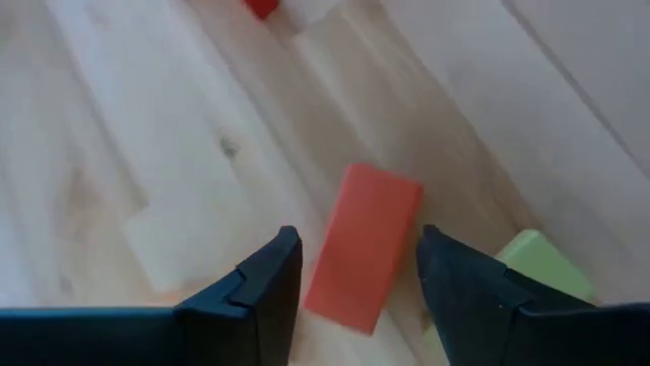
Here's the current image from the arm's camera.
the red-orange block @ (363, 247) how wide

3.0 cm

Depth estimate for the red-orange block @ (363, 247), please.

12.3 cm

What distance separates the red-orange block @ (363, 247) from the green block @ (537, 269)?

6.8 cm

